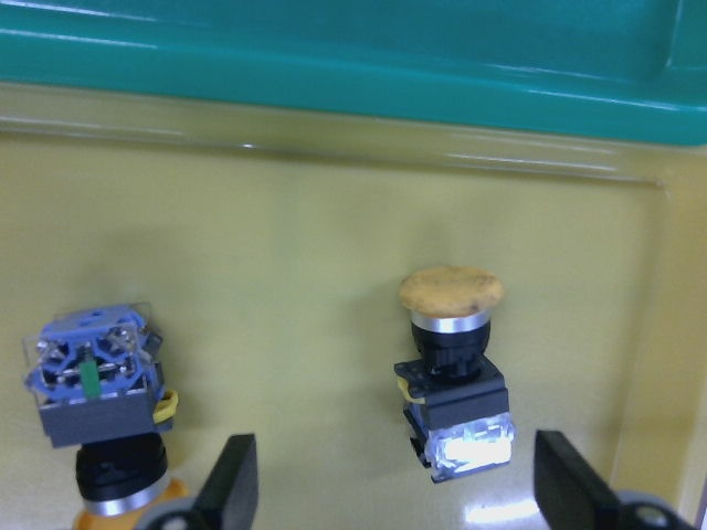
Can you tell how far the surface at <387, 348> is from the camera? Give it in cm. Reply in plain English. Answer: 21.2 cm from the camera.
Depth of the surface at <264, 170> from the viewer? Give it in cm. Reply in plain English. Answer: Roughly 18.5 cm from the viewpoint.
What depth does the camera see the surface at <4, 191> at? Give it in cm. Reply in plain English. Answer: It's roughly 16.9 cm from the lens.
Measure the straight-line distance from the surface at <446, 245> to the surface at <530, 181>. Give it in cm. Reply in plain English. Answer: Close to 4.3 cm.
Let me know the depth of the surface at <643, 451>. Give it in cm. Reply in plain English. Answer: Somewhere near 24.3 cm.
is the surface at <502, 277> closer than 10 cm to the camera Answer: Nope.
